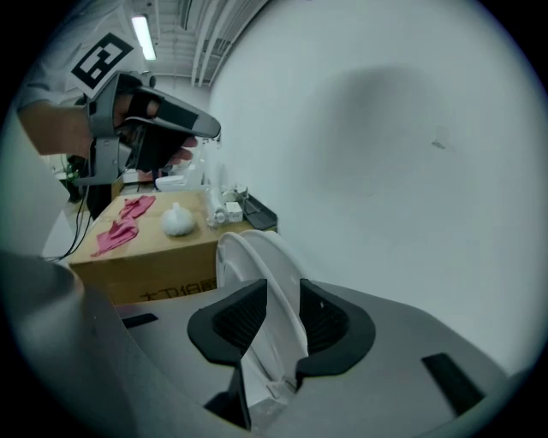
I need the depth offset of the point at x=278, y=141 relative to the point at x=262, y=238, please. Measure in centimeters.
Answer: Just about 27.5 centimetres.
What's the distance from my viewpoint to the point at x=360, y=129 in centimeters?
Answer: Its depth is about 22.6 centimetres.
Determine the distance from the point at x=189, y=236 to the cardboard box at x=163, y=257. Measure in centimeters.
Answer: It's about 11.1 centimetres.
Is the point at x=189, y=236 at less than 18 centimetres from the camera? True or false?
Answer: False.
